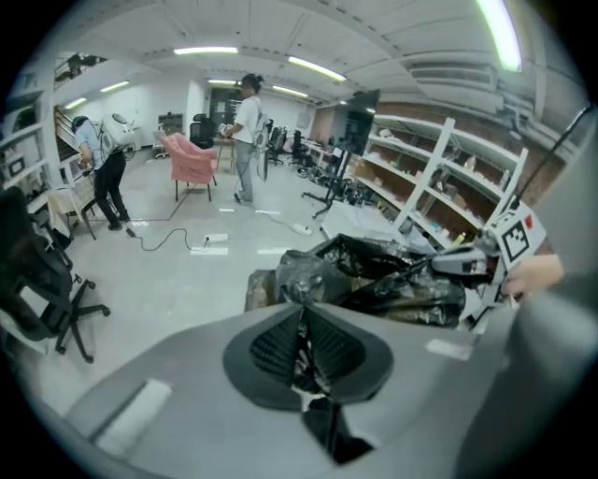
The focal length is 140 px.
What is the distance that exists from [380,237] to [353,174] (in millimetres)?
1607

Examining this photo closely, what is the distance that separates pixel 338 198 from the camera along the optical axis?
277.1 centimetres

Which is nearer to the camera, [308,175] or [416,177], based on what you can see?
[416,177]

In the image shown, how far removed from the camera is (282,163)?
14.782 feet

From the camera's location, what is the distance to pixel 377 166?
283.2cm

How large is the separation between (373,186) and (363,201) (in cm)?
41.6

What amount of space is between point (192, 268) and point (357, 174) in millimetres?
3040

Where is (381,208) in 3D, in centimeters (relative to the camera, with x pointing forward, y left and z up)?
(265.2, -168.4, 53.7)

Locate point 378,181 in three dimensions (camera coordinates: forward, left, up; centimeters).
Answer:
(242.6, -152.1, 102.7)

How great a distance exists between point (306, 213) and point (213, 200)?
139.4 cm

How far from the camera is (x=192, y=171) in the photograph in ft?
4.74

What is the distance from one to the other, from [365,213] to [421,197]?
1.32 m

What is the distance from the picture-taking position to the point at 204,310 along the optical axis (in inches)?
30.73

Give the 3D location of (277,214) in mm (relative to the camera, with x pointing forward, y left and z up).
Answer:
(1910, 303, 268)

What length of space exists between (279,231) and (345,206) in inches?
33.94

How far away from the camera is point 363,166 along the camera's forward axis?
252.8cm

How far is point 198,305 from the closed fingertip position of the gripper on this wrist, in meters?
1.08

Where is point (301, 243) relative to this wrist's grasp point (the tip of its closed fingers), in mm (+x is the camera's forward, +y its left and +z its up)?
(1459, -7, -53)

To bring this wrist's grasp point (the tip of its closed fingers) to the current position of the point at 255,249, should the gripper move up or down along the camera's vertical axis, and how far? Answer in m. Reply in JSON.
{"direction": "down", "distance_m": 0.094}

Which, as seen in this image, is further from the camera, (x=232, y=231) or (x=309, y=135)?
(x=309, y=135)

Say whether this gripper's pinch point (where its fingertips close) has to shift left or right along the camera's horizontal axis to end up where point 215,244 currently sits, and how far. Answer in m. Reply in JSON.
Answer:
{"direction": "left", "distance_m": 0.822}

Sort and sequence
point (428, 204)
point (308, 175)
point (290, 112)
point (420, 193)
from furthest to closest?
point (290, 112), point (308, 175), point (428, 204), point (420, 193)

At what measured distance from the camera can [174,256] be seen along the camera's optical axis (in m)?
1.00

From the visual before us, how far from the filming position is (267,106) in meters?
4.18

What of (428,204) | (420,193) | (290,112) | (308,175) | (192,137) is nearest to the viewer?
(420,193)

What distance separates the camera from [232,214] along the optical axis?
166.5 centimetres

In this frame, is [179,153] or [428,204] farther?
[428,204]
